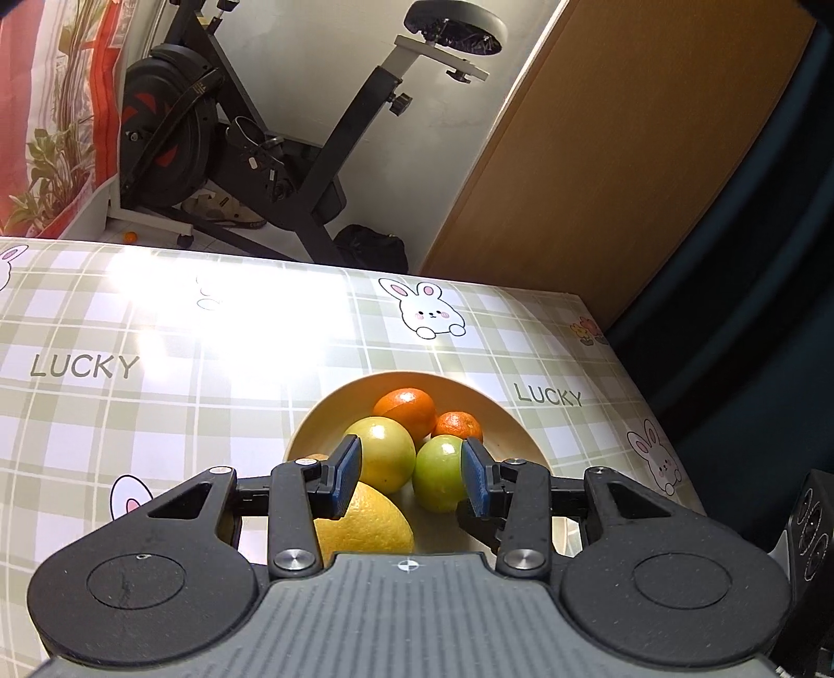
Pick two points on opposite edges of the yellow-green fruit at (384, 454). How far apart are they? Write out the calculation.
Real size ≈ 4.4 cm
Edges: (372, 416), (396, 490)
Size in the image = √((396 - 372)² + (490 - 416)²) = 78 px
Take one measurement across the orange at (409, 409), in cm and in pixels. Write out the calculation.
Real size ≈ 3.7 cm
Edges: (385, 395), (434, 424)
Size in the image = √((434 - 385)² + (424 - 395)²) = 57 px
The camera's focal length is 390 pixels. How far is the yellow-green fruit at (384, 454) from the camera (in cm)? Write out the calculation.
Distance from the camera = focal length · real size / size in the image = 390 · 4.4 / 78 = 22.0 cm
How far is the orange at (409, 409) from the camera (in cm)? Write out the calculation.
Distance from the camera = focal length · real size / size in the image = 390 · 3.7 / 57 = 25.3 cm
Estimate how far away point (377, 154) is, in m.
1.063
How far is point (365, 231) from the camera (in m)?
1.162
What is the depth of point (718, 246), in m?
0.399
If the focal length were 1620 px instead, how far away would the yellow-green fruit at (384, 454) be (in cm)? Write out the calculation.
Distance from the camera = focal length · real size / size in the image = 1620 · 4.4 / 78 = 91.4 cm
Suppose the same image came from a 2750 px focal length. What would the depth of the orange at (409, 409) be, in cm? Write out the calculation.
Distance from the camera = focal length · real size / size in the image = 2750 · 3.7 / 57 = 178.5 cm
